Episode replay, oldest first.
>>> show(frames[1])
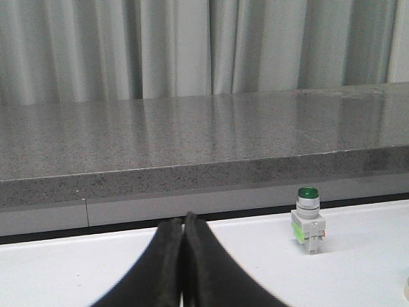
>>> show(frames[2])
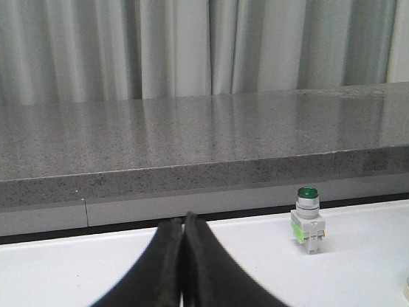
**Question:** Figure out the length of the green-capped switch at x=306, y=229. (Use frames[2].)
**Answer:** approximately 8.5cm

